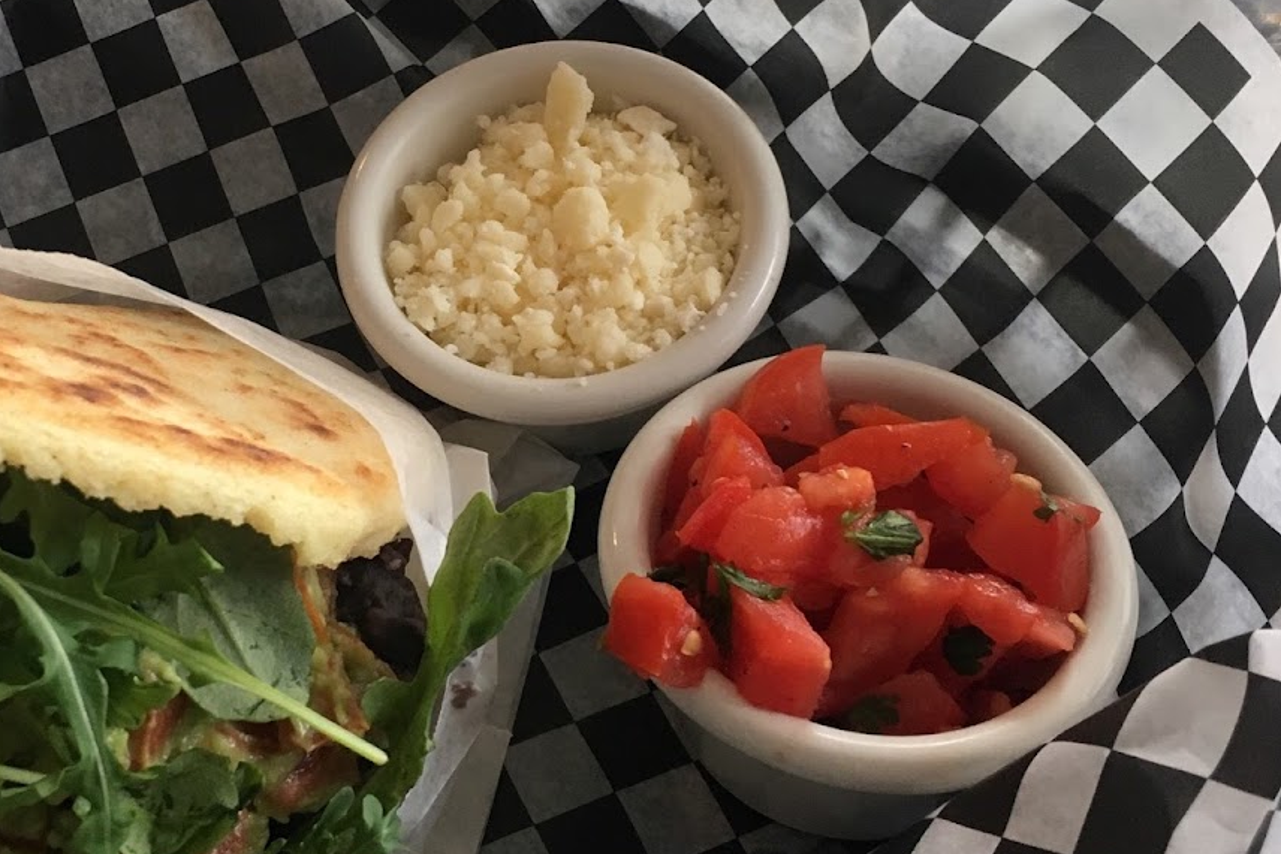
Q1. How wide do my fingers need to spread to hold the crumbled white cheese seen at 564,240, in cm? Roughly is fine.
A1. ~6 cm

Q2. depth of the arepa sandwich seen at 38,637
Use cm. Roughly is fine.
A2. ~35 cm

